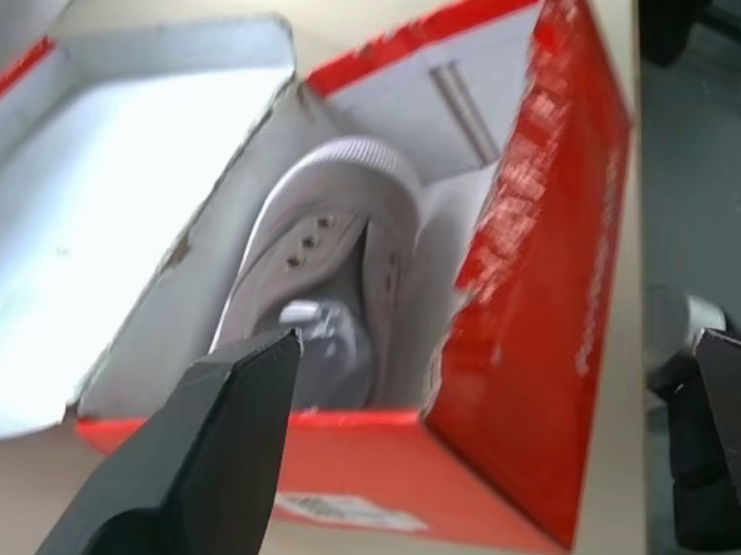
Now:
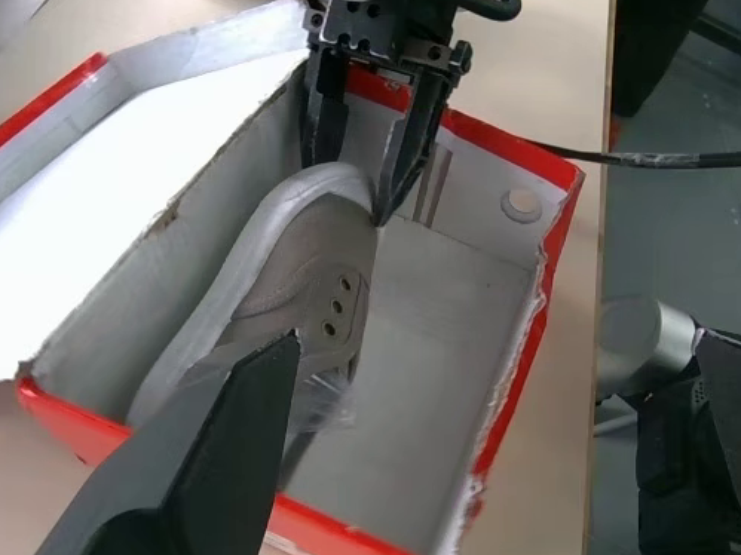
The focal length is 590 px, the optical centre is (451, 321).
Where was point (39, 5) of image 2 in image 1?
[63, 7]
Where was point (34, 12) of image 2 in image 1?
[59, 15]
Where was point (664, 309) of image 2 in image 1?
[693, 301]
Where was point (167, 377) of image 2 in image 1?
hidden
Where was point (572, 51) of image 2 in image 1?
hidden
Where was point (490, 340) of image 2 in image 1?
hidden
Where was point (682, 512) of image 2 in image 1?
[721, 503]
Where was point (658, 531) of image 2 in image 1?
[696, 523]
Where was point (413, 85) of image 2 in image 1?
moved
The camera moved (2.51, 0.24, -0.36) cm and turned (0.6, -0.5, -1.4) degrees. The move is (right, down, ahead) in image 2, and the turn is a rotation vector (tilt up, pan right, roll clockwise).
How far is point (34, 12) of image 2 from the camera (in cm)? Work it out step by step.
Same point in image 1: (59, 15)
Lens distortion: small
With the camera's turn undone = (59, 15) rotated by (-0.6, 0.5, 1.4) degrees = (76, 15)
Shift in x = 76 - 34 = 42 px
Pixels from centre = 76 - 451 = -375 px
Depth = (focal length * move right - pixels from centre * move ahead) / shift = (590 * 2.51 - (-375) * (-0.36)) / 42 = (1480.9 - 135) / 42 = 1345.9 / 42 = 32.0 cm
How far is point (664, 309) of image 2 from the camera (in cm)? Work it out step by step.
Same point in image 1: (693, 301)
Lens distortion: small
With the camera's turn undone = (693, 301) rotated by (-0.6, 0.5, 1.4) degrees = (699, 313)
Shift in x = 699 - 664 = 35 px
Pixels from centre = 699 - 451 = 248 px
Depth = (focal length * move right - pixels from centre * move ahead) / shift = (590 * 2.51 - 248 * (-0.36)) / 35 = (1480.9 - (-89.28)) / 35 = 1570.18 / 35 = 44.9 cm
